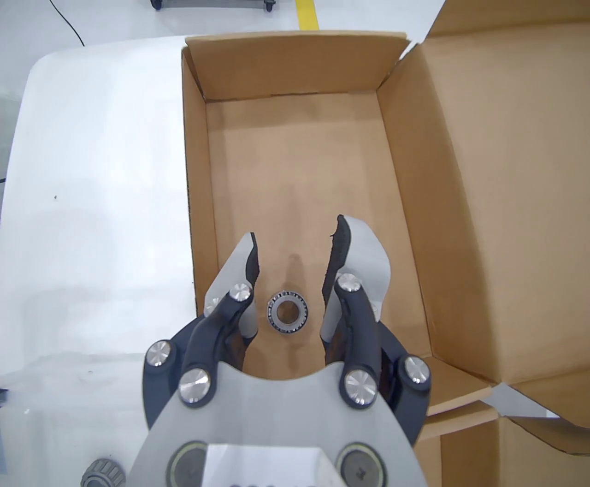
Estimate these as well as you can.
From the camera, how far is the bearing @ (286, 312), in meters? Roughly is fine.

Approximately 0.20 m.

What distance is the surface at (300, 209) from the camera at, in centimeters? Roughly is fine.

Depth: 22 cm.

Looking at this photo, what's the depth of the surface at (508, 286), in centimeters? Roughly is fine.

Its depth is about 15 cm.

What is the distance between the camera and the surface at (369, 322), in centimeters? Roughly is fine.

Approximately 7 cm.

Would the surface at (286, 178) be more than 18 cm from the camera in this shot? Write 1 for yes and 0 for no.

1

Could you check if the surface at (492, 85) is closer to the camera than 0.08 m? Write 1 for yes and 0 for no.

0

